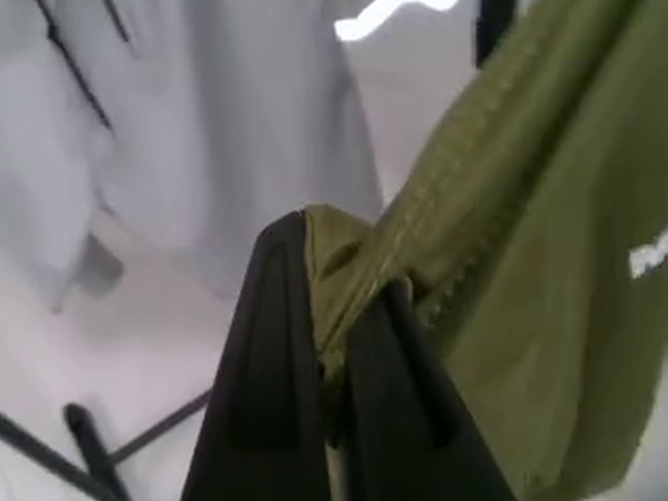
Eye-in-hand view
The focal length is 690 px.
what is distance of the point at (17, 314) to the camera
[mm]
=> Approximately 1269 millimeters.
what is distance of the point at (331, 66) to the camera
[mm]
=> Approximately 446 millimeters.
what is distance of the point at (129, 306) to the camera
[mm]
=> Approximately 1252 millimeters.
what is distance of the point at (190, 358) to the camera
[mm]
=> Approximately 1169 millimeters.
